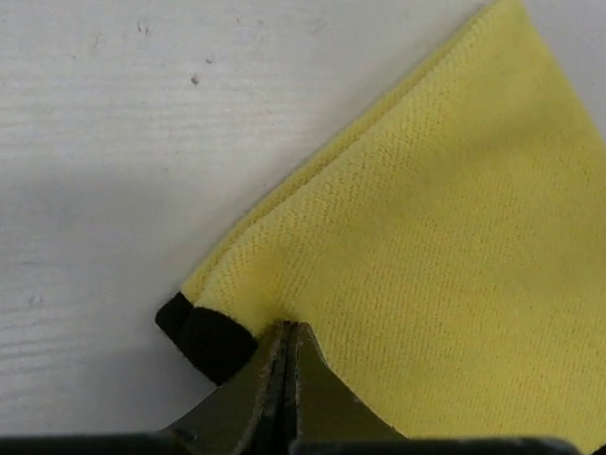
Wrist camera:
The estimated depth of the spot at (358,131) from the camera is 16 cm.
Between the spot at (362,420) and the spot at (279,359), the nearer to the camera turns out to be the spot at (362,420).
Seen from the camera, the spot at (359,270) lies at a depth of 15 cm.
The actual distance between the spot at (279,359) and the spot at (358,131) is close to 8 cm.
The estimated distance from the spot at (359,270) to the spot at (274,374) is 6 cm.
